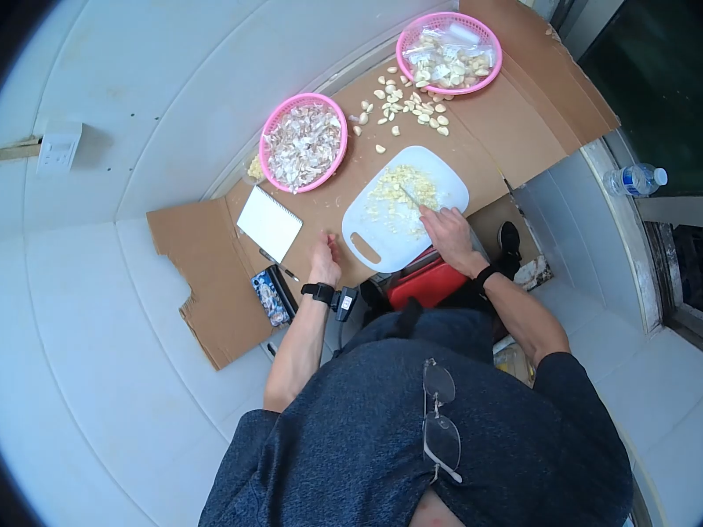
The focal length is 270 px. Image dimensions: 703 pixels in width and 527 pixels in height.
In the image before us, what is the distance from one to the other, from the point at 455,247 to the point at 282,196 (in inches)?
19.12

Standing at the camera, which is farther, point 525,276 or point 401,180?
point 525,276

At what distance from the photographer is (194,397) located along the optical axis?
19.04 inches

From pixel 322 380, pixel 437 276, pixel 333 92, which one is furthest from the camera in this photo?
pixel 437 276

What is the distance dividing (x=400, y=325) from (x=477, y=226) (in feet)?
3.56

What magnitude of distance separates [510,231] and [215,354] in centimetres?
138.6

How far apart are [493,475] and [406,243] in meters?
0.56

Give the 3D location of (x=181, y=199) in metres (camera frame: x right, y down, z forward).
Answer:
(-0.508, -0.192, 0.674)

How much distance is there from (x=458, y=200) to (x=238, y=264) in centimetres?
62.7

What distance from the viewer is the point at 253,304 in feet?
2.46

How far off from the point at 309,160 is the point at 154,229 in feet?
1.52

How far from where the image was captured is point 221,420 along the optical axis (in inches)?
19.76

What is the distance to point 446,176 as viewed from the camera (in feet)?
1.91

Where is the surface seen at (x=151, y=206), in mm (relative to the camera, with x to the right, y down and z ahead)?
(-548, -159, 576)

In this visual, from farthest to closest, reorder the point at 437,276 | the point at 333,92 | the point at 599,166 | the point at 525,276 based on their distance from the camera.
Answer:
the point at 525,276 > the point at 437,276 > the point at 333,92 > the point at 599,166

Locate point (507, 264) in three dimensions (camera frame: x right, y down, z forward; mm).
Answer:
(784, 2, 1205)

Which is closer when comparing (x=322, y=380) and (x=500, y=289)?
(x=322, y=380)

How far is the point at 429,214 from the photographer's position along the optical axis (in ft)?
1.76

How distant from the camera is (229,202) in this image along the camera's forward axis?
0.80 meters

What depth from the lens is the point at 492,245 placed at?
1.29m

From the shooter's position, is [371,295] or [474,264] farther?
[371,295]

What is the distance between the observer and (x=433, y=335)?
45.6cm

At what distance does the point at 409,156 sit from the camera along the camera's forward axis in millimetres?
600
